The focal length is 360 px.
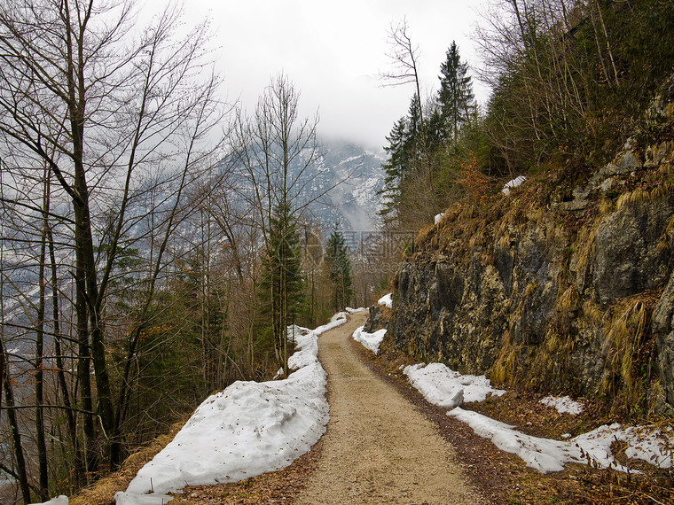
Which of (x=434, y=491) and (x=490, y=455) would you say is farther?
(x=490, y=455)

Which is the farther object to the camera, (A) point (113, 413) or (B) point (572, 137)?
(B) point (572, 137)

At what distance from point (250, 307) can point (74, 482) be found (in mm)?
7098

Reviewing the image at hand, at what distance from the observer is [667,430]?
15.2 ft

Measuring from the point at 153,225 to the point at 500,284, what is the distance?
881cm

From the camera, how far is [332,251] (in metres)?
46.1

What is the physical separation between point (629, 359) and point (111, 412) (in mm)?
8837

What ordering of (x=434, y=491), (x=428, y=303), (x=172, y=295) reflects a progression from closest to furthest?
(x=434, y=491), (x=172, y=295), (x=428, y=303)

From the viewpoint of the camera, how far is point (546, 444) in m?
5.48

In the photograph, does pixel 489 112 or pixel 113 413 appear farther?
pixel 489 112

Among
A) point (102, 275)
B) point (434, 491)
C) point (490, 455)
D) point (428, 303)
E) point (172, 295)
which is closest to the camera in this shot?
point (434, 491)

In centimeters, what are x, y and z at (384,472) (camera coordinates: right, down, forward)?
(71, 326, 526)

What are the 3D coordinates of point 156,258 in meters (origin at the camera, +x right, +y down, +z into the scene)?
(-3.73, 0.12, 7.50)

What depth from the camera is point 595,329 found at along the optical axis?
21.3 feet

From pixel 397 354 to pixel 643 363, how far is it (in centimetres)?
1104

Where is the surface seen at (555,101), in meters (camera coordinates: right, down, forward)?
(5.93, -4.10, 9.50)

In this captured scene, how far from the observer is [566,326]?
23.9ft

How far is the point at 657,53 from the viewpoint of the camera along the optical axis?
5849 millimetres

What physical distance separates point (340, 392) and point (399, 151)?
24765 mm

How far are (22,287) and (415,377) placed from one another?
1053 cm

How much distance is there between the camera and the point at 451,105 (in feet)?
88.7

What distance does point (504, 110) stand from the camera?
11.6 meters

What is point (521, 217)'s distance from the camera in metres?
9.49
